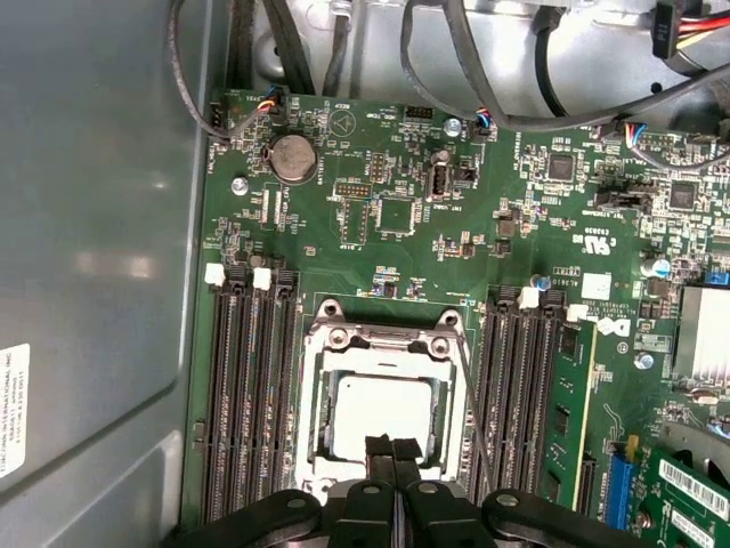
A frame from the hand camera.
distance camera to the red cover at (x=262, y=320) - Not visible
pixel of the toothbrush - No toothbrush visible
